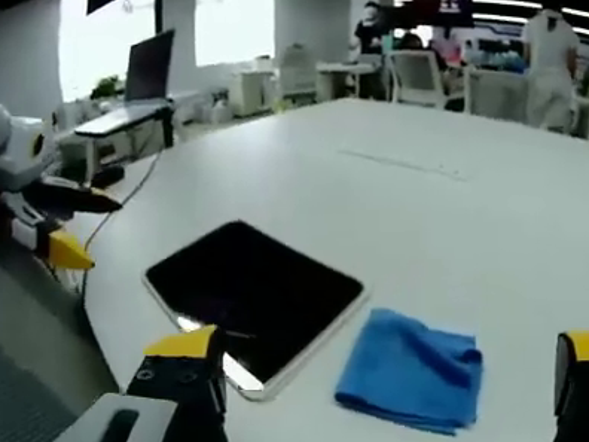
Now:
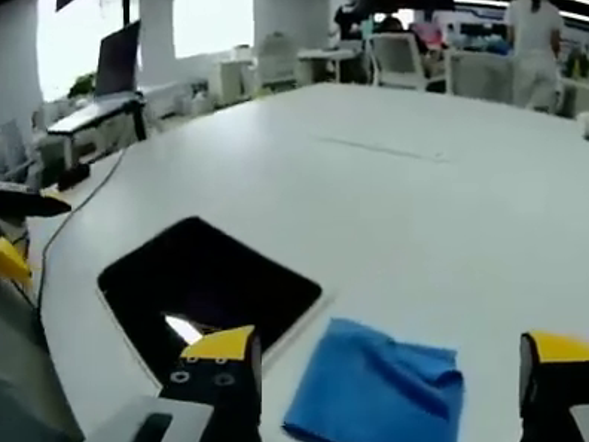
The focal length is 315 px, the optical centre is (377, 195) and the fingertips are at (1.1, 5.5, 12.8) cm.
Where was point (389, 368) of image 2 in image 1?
[424, 348]
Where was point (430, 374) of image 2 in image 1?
[457, 351]
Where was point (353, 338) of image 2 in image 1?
[392, 324]
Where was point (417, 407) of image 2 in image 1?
[445, 379]
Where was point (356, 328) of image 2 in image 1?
[393, 316]
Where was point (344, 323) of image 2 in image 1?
[383, 312]
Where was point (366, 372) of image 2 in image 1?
[404, 352]
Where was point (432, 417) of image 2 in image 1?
[456, 388]
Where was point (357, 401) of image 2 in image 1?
[397, 374]
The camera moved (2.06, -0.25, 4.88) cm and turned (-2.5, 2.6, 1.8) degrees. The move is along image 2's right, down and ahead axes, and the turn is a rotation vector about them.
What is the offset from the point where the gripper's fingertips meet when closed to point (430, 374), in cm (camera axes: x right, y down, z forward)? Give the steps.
Same point in image 1: (457, 351)
Lens distortion: significant, but it mostly cancels in the depth
With the camera's turn undone = (457, 351) rotated by (2.5, -2.6, -1.8) degrees = (445, 330)
Parallax in y = 330 - 374 = -44 px
Pixels from centre = 330 - 195 = 135 px
Depth = (focal length * move down - pixels from centre * move ahead) / parallax = (315 * (-0.25) - 135 * 4.88) / (-44) = (-78.75 - 658.8) / (-44) = -737.55 / (-44) = 16.8 cm
Right of the camera ≈ 3.3 cm
Down from the camera ≈ 10.9 cm
Offset = (right, down, depth) - fingertips = (3.3, 10.9, 16.8) - (1.1, 5.5, 12.8) = (2.2, 5.4, 4.0) cm
Would closing now pinch that exact spot? no
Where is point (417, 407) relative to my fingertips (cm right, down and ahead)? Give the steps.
Same point in image 1: (445, 379)
Lens distortion: too large to triangulate
Depth by eye ≈ 15.7 cm
Right of the camera ≈ 2.4 cm
Down from the camera ≈ 12.7 cm
Offset = (right, down, depth) - fingertips = (2.4, 12.7, 15.7) - (1.1, 5.5, 12.8) = (1.3, 7.2, 2.9) cm
Would closing now pinch that exact spot? no
